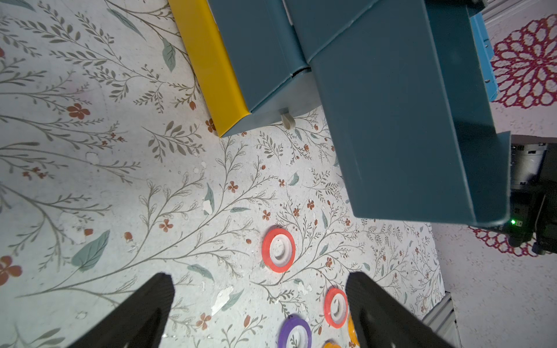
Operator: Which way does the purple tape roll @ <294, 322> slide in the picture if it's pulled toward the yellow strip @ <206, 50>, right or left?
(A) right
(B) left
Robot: (B) left
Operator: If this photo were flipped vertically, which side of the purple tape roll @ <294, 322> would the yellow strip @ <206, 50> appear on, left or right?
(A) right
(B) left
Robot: (B) left
